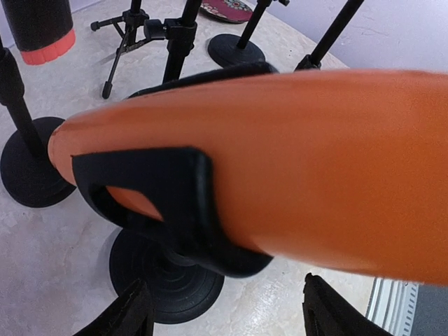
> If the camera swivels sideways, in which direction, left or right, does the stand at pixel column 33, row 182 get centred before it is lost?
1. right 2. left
2. left
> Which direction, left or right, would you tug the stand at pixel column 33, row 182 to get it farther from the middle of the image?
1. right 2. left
2. left
